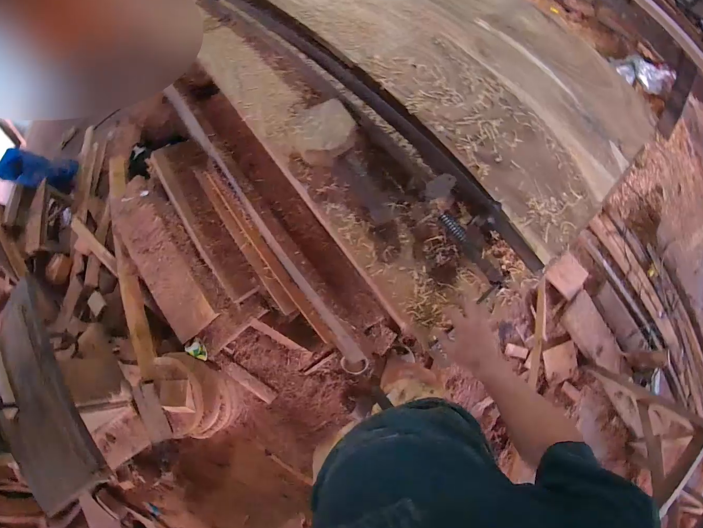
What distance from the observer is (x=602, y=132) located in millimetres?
629

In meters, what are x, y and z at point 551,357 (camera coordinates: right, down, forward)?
(0.966, 0.453, 1.287)

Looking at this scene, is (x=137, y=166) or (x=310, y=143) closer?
(x=310, y=143)

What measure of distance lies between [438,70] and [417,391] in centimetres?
74.4

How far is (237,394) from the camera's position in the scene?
124.3 cm

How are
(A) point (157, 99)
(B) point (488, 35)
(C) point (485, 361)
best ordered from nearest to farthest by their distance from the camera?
(C) point (485, 361)
(B) point (488, 35)
(A) point (157, 99)

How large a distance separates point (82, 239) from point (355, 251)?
1.730 metres

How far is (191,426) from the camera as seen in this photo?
1041 mm

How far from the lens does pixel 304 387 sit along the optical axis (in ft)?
4.264

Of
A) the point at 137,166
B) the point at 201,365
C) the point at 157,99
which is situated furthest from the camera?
the point at 157,99

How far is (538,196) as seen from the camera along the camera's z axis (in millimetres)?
592

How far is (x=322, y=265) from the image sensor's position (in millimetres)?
1252

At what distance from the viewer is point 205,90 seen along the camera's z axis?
56.56 inches

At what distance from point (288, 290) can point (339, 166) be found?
669 mm

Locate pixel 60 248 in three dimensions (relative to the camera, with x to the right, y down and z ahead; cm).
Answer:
(-208.1, -10.4, 157.9)

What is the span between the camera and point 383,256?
646 millimetres

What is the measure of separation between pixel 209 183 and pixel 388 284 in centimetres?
102.0

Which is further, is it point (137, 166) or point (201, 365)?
point (137, 166)

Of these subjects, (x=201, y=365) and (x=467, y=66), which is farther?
(x=201, y=365)

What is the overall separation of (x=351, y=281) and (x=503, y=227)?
76.1 centimetres

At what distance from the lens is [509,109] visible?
0.645m

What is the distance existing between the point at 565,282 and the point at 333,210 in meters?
1.290

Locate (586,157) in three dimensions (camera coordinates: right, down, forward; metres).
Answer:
(0.589, -0.265, 0.616)
